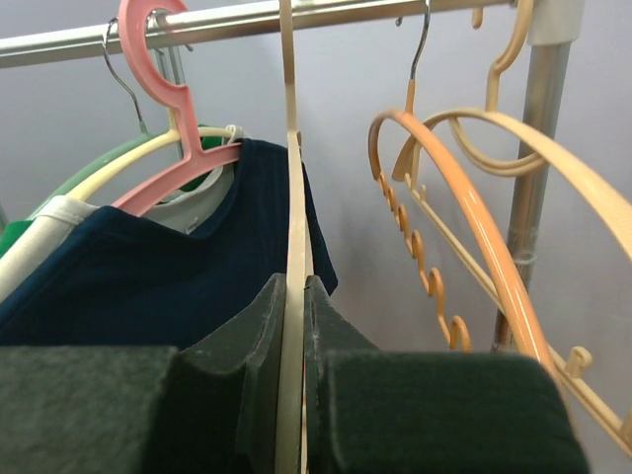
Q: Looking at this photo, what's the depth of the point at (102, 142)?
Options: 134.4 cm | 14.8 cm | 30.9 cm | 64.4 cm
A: 64.4 cm
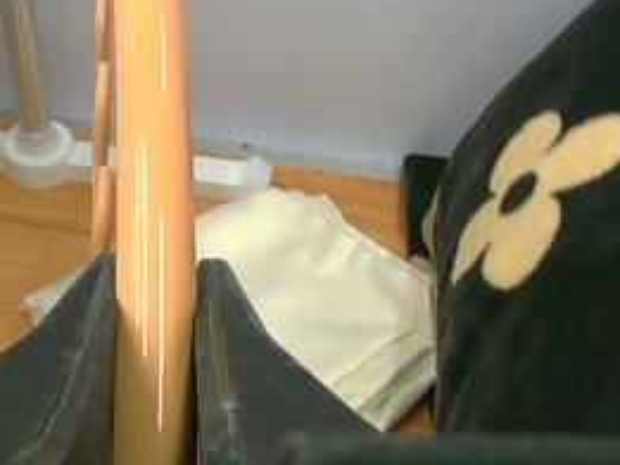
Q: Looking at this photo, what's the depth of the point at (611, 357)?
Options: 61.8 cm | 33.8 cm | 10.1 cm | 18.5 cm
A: 33.8 cm
